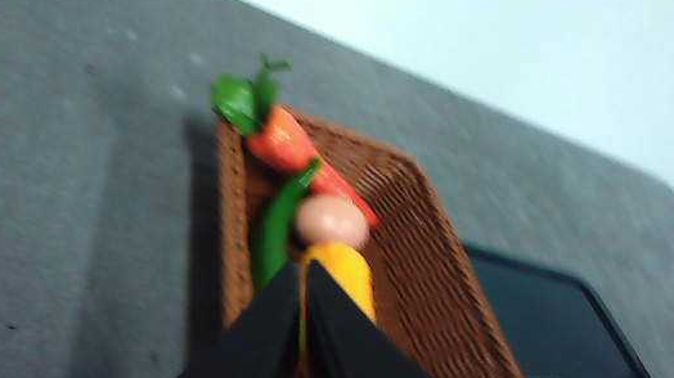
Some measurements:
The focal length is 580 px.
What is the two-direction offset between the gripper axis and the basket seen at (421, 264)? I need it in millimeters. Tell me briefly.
Go 91 millimetres to the right and 181 millimetres down.
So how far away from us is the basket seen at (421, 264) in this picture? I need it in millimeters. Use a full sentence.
In camera coordinates, the basket seen at (421, 264) has a depth of 453 millimetres.
